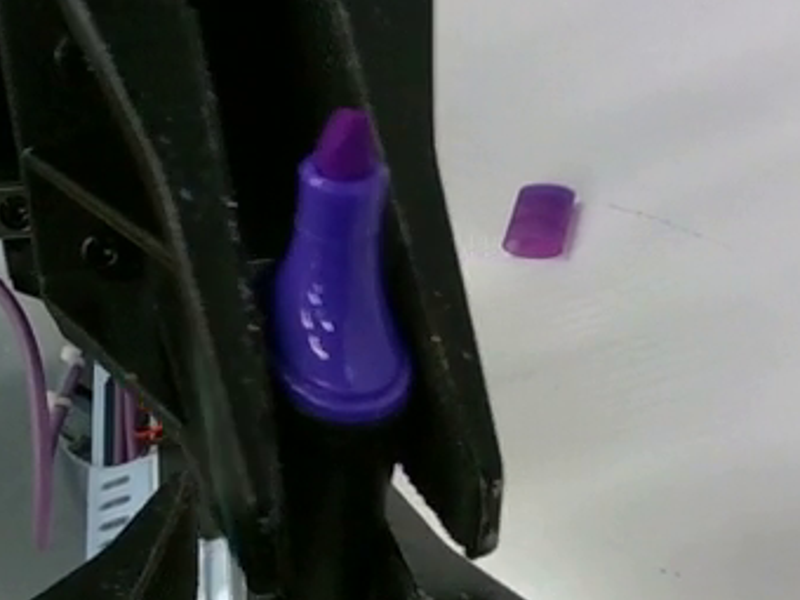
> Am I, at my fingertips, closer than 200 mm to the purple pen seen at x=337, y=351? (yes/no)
Yes
